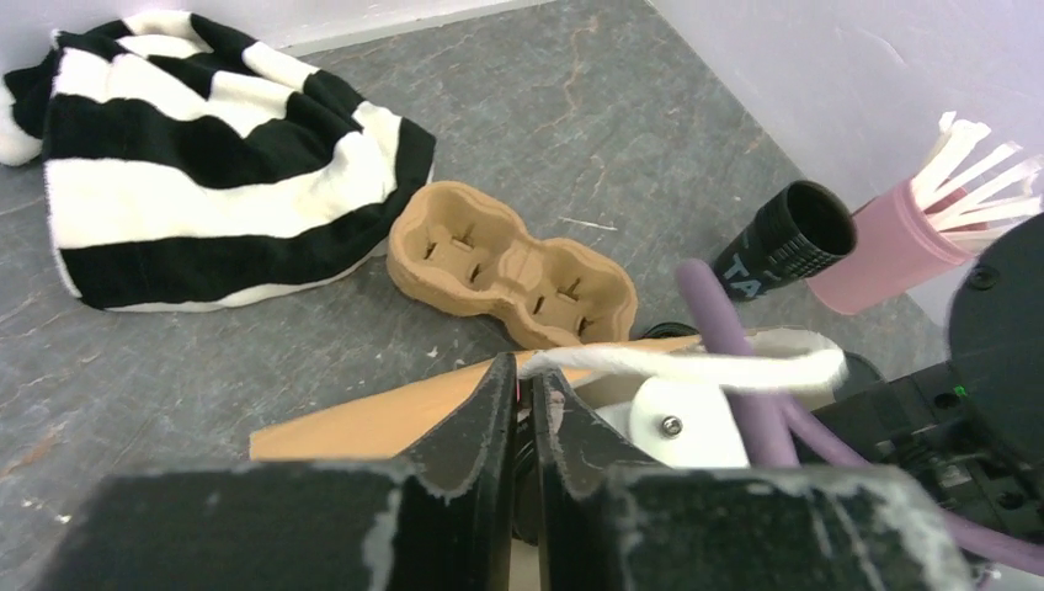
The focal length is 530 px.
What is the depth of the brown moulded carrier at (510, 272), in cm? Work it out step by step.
True size ≈ 21.5 cm
Edge pixels: (396, 222), (631, 325)
Size in pixels = √((631 − 396)² + (325 − 222)²) = 257 px
Depth = focal length × true size / size in pixels = 530 × 21.5 / 257 = 44.3 cm
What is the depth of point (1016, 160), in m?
0.61
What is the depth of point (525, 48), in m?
0.68
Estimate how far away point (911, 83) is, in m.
0.65
